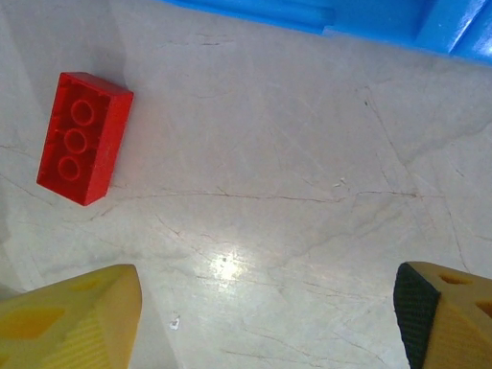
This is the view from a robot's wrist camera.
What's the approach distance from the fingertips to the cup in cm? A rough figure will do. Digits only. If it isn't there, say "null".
null
